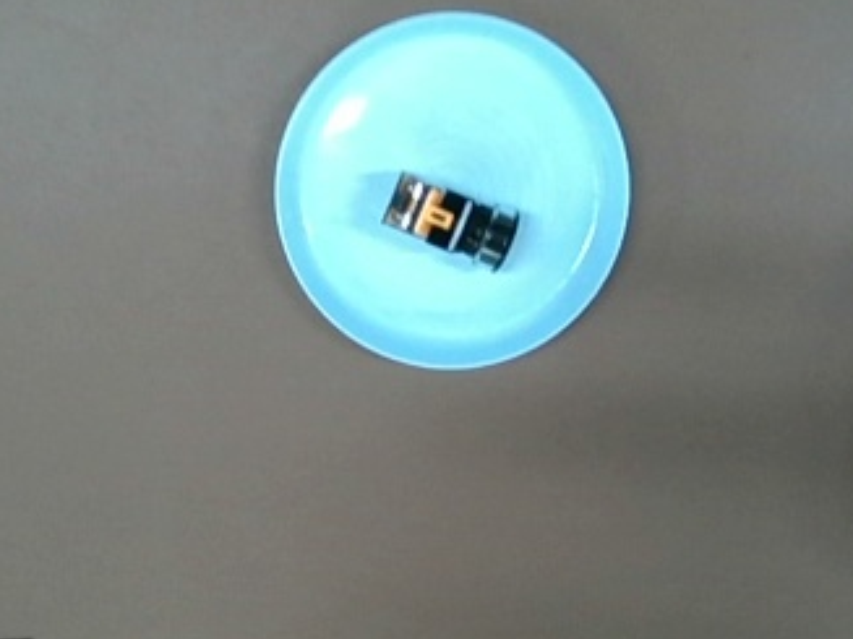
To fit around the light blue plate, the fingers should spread 18.3 centimetres.
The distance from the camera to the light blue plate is 53.4 centimetres.
